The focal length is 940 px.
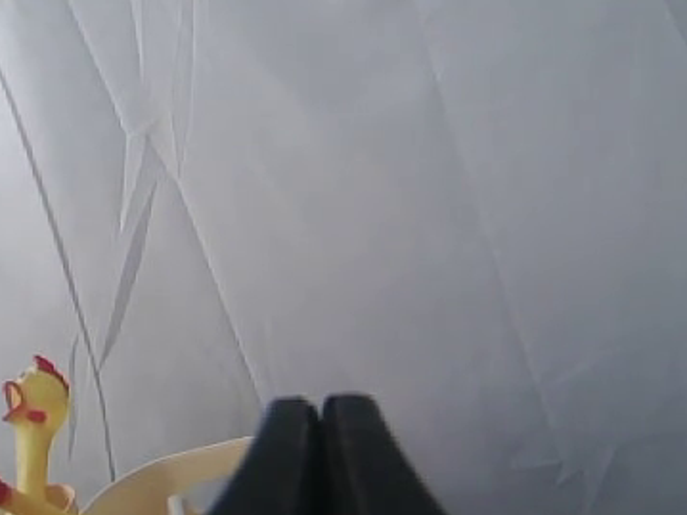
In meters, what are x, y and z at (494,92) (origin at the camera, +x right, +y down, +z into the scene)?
(0.123, -0.134, 0.767)

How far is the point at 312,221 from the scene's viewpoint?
81.8 centimetres

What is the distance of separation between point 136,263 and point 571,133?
39.5cm

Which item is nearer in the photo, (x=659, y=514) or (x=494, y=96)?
(x=494, y=96)

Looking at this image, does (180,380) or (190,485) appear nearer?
(190,485)

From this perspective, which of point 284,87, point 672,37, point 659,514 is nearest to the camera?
point 672,37

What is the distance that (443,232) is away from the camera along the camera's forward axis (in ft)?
2.650

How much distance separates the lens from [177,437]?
35.38 inches

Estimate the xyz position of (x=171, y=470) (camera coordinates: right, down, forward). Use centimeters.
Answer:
(-13.5, 16.6, 74.5)

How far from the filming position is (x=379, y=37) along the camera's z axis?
765 mm

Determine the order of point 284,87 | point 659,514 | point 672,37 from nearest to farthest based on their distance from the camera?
point 672,37
point 284,87
point 659,514

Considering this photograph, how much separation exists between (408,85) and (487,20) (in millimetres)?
81

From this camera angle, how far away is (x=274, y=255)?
83.2cm

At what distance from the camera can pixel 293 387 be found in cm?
86.8

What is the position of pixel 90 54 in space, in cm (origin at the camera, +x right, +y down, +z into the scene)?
(-21.7, -17.4, 79.9)

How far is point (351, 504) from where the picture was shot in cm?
9.0

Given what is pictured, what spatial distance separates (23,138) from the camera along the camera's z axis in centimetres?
83.1

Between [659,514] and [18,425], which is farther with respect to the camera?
[659,514]

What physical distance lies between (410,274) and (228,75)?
0.232 m

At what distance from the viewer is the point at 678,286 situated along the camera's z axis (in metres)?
0.794

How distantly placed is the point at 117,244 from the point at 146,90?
14.2 cm

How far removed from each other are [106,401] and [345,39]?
40.8 cm

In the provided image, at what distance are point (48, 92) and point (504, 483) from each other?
0.534 m
